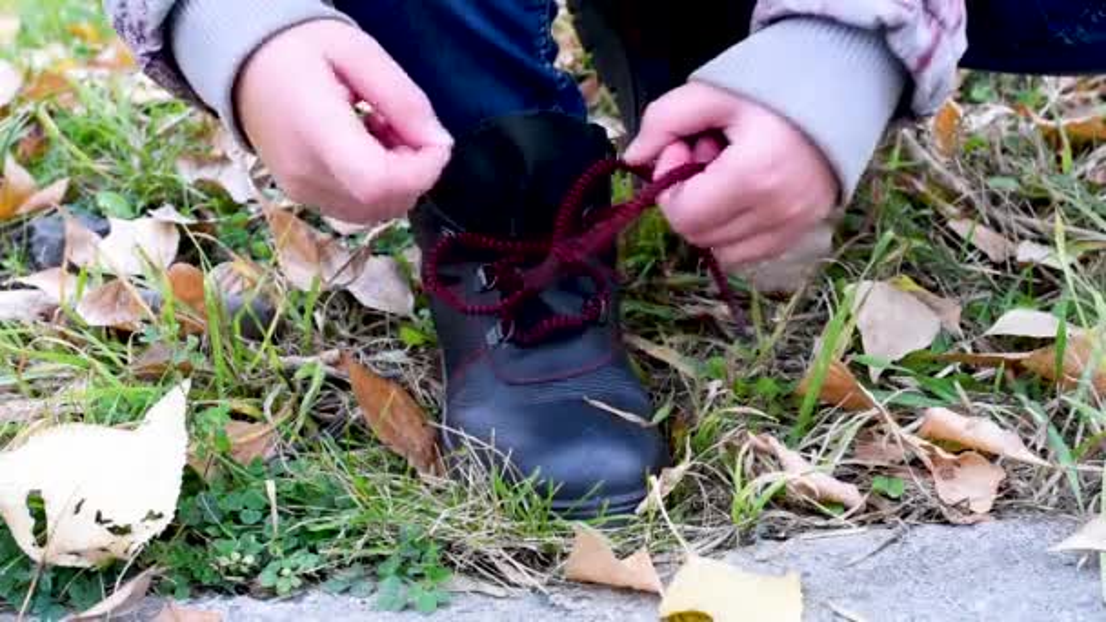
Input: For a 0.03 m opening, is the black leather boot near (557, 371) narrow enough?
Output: no
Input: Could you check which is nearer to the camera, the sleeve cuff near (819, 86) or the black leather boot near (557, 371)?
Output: sleeve cuff
